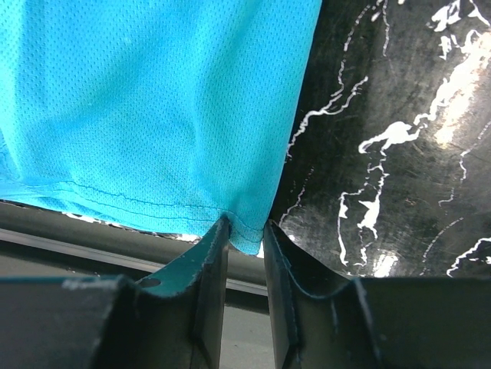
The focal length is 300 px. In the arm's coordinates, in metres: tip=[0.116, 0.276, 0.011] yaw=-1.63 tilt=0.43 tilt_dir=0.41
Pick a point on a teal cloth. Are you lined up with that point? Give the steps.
Teal cloth: at (147, 111)
Going straight down, the gripper lands at: (245, 226)
Error right in the image ≈ -0.037 m
Error up in the image ≈ 0.058 m
Image right, in the arm's axes = (cos(yaw), sin(yaw)) = (cos(-1.63), sin(-1.63)) = (-0.059, -0.998)
Image up, in the arm's axes = (-sin(yaw), cos(yaw)) = (0.998, -0.059)
Move = error right × image right + error up × image up = -0.037 × (-0.059, -0.998) + 0.058 × (0.998, -0.059) = (0.060, 0.034) m
New position = tip + move = (0.116, 0.276) + (0.060, 0.034) = (0.176, 0.310) m
Distance to move = √(0.060² + 0.034²) = 0.069 m
Lined up (within 0.02 m)? 0.069 ≥ 0.02, so no
